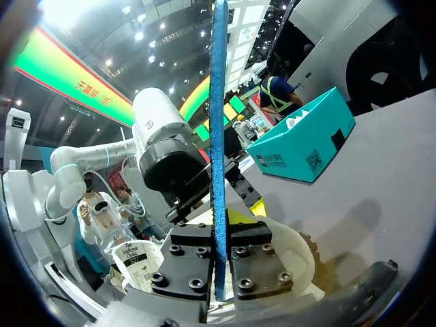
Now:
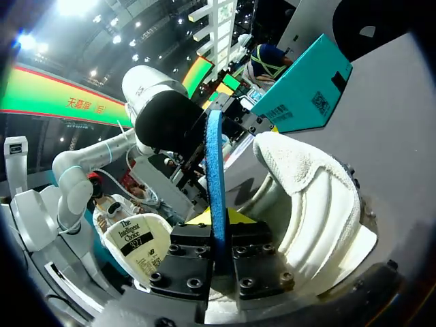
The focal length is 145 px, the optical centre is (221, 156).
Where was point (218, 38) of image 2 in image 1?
[234, 58]
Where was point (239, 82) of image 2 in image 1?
[245, 106]
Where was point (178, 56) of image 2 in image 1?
[192, 68]
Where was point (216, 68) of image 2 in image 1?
[225, 88]
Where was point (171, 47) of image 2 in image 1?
[187, 57]
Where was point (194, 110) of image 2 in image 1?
[196, 164]
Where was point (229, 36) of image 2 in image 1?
[245, 59]
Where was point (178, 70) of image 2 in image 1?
[189, 82]
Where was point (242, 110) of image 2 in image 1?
[238, 175]
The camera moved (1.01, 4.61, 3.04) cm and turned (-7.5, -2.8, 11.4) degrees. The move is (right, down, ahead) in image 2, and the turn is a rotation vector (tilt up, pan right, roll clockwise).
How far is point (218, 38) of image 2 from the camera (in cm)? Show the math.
Match in image 1: (234, 58)
Lens distortion: too large to triangulate
Estimated depth ~ 533.8 cm
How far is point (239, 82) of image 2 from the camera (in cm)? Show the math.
Match in image 1: (245, 106)
Lens distortion: too large to triangulate
Estimated depth ~ 646.3 cm
